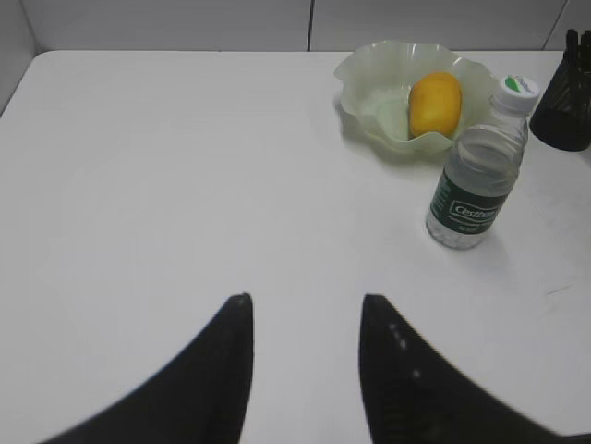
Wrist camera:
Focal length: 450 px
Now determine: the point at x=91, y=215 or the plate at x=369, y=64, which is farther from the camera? The plate at x=369, y=64
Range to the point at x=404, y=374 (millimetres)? 80 millimetres
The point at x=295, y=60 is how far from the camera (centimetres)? 67.4 centimetres
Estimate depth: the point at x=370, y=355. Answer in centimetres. 10.3 centimetres
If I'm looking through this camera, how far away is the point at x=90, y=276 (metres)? 0.401 metres
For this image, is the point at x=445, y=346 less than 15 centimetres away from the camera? No
